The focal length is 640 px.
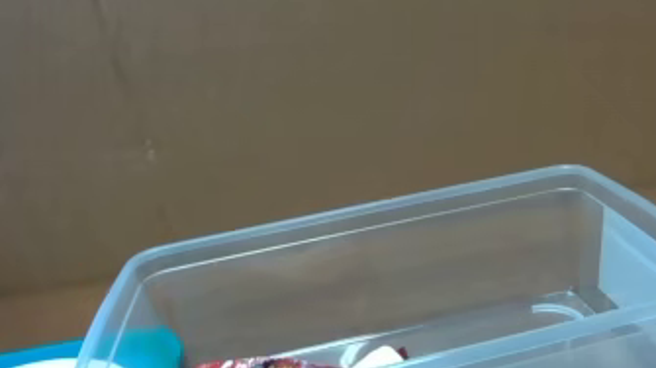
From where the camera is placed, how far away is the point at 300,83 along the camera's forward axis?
583 mm

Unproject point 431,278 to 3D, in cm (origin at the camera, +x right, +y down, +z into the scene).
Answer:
(7.5, 6.8, 44.6)

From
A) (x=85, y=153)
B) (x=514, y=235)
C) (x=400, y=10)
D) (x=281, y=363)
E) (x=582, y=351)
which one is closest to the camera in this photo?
(x=582, y=351)

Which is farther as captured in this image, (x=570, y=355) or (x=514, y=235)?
(x=514, y=235)

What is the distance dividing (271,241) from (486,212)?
148 millimetres

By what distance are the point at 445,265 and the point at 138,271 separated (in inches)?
8.09

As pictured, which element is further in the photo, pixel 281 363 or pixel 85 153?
pixel 85 153

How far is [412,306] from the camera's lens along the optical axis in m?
0.452

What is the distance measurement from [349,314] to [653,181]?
366 millimetres

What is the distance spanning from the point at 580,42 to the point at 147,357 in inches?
17.78

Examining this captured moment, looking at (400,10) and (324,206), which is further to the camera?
(324,206)

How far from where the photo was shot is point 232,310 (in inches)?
17.38

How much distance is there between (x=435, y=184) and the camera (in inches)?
24.28

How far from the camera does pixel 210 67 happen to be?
1.895 feet

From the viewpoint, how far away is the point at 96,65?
57.7cm

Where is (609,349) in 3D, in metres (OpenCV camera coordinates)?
(0.130, 0.076, 0.276)

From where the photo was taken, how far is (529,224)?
0.433 meters

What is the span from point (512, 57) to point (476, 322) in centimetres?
25.7

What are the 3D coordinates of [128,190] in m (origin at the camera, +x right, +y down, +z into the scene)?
(-0.185, 0.008, 0.617)

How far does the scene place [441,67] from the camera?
0.578 metres

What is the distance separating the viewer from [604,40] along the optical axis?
570 mm

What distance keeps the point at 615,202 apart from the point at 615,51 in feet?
0.812

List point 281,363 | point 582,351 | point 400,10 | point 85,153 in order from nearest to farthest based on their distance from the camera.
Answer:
point 582,351 < point 281,363 < point 400,10 < point 85,153
